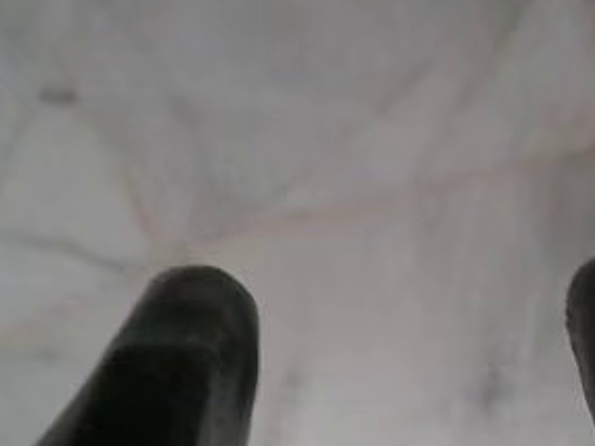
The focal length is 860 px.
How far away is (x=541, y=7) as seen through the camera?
638 mm

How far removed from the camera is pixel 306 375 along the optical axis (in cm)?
71.3

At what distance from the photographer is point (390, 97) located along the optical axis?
26.57 inches

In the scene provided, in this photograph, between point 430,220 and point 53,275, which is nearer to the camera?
point 430,220

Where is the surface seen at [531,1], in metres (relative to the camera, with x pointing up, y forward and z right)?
(0.168, 0.640, 0.177)

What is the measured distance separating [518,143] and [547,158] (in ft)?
0.082

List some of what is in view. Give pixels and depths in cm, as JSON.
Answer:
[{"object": "floor", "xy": [311, 13], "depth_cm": 69.0}]

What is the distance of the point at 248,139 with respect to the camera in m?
0.711

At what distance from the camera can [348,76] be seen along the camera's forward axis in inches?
26.92

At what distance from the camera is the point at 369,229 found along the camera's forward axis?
0.687 metres

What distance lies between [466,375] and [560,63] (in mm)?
255

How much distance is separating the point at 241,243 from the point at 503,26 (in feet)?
0.903

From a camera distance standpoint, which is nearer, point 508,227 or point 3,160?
point 508,227

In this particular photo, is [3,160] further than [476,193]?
Yes

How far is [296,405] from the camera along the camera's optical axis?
71.7 centimetres

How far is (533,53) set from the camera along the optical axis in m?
0.641

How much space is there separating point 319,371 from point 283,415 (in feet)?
0.169

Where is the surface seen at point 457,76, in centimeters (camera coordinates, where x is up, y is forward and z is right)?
(11.4, 65.9, 12.4)
